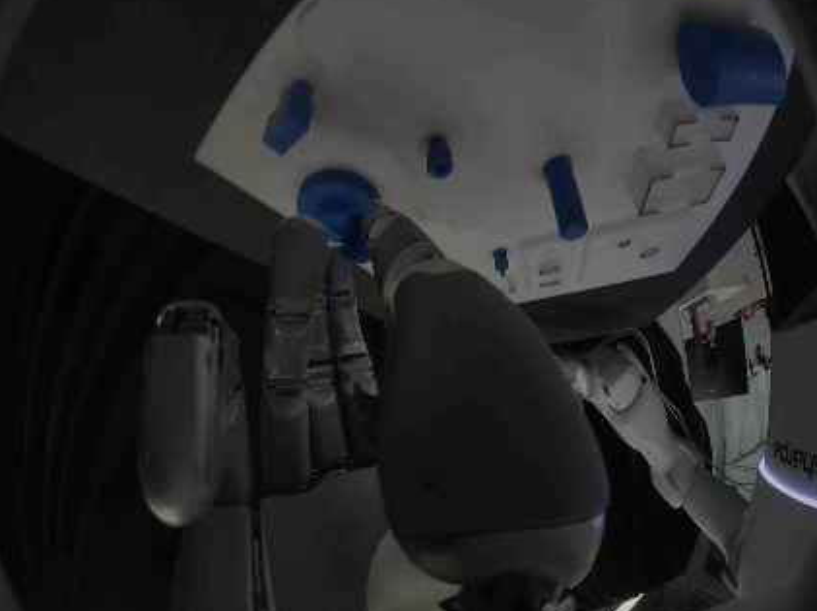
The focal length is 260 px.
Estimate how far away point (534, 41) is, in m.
0.071
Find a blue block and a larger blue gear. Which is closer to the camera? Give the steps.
Blue block: at (292, 119), depth ≈ 9.4 cm
Larger blue gear: at (336, 200), depth ≈ 16.1 cm
Depths: 9.4 < 16.1
Closer: blue block
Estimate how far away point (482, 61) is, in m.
0.083
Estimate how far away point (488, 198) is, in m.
0.157
